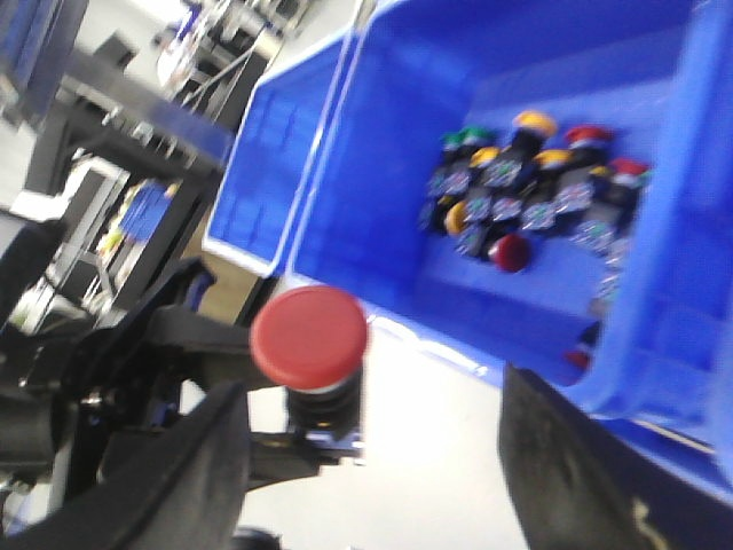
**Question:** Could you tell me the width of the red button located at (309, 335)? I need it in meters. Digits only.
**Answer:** 0.04

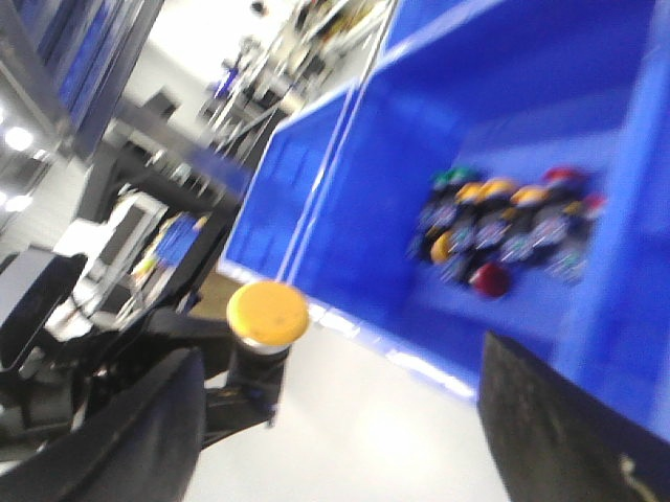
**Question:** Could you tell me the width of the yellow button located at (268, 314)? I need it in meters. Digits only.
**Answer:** 0.04

